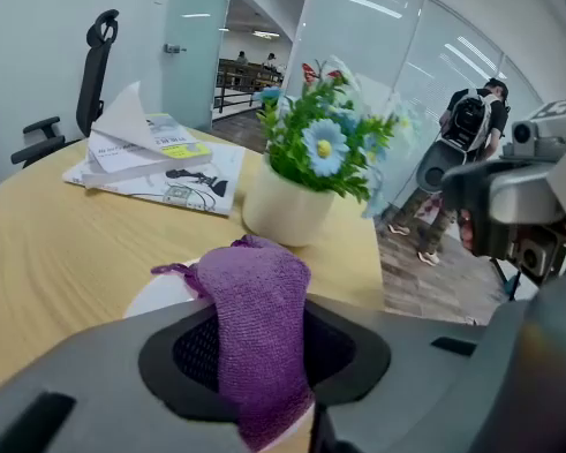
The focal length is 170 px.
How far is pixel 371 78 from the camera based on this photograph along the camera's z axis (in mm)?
1358

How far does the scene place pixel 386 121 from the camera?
9.7 centimetres

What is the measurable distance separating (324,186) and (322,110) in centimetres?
6.5

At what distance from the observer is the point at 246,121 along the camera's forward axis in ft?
9.56

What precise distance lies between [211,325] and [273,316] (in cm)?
3.1

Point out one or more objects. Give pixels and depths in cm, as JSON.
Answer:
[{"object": "plate", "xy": [158, 293], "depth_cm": 11.6}, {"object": "cloth", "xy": [262, 312], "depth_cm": 8.2}]

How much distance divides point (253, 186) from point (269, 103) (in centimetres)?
9.1

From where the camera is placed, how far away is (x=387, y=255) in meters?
1.49

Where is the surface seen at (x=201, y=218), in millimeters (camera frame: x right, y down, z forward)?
(-95, -8, 189)

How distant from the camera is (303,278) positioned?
101mm

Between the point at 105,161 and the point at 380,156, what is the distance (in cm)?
33.5

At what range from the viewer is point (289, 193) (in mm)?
161

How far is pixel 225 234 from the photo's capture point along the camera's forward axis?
0.19m

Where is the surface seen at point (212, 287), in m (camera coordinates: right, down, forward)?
(-0.036, 0.033, 0.085)

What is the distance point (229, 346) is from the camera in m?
0.08

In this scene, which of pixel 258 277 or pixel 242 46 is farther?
pixel 242 46

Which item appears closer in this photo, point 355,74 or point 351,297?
point 351,297

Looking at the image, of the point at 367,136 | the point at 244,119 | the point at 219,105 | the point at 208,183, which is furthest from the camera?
the point at 244,119
